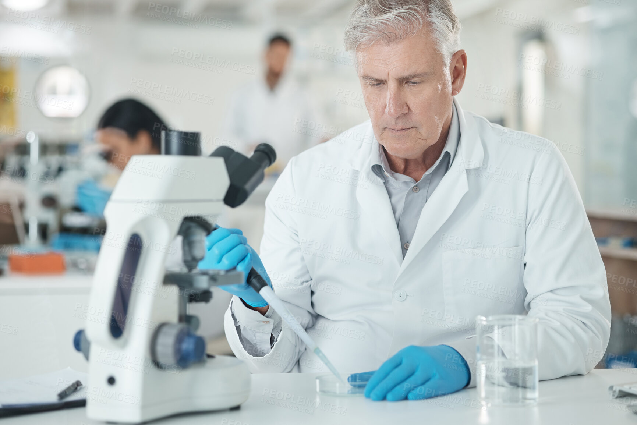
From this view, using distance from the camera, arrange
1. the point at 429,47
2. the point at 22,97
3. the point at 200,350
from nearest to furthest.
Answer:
the point at 200,350 < the point at 429,47 < the point at 22,97

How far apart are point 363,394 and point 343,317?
45 cm

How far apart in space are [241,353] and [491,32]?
20.1 feet

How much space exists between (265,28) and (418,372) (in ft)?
21.6

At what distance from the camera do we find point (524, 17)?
5914 millimetres

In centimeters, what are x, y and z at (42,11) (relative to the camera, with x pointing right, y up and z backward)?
(-305, 223, -663)

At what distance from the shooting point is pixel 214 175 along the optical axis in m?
0.86

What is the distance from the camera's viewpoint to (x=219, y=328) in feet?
8.29

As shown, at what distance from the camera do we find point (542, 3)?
5621mm

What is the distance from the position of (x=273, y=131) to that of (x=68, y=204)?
3.05 meters

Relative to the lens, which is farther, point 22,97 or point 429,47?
point 22,97

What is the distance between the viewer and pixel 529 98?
5.89m

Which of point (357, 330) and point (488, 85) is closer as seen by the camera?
point (357, 330)

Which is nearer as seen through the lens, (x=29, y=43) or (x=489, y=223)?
(x=489, y=223)

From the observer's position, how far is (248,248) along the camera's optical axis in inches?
42.4

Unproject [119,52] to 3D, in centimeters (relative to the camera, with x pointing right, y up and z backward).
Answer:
(-224, 179, -672)

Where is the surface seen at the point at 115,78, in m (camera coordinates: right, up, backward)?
(-2.27, 1.50, -6.70)

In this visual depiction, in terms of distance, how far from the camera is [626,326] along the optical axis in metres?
3.31

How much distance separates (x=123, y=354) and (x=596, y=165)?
14.3ft

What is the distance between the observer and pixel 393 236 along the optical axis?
1385mm

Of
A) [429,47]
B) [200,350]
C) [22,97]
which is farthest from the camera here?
[22,97]

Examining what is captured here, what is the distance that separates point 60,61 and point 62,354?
18.4ft

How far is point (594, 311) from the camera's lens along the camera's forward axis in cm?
120
